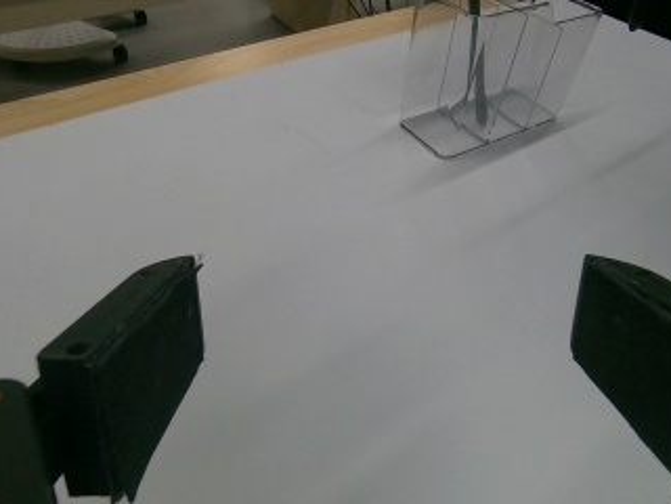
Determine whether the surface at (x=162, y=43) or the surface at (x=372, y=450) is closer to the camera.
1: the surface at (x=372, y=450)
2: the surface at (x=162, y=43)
1
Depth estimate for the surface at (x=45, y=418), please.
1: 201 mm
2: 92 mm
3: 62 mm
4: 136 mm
3
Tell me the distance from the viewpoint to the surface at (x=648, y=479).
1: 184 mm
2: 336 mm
1
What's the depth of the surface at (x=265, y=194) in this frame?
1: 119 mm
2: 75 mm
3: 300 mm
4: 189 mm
3
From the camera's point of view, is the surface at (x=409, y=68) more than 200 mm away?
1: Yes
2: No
1
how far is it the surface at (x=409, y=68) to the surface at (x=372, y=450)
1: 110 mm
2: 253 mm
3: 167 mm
2
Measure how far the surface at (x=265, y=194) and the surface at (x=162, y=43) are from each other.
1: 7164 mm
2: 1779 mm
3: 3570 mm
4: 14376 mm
2
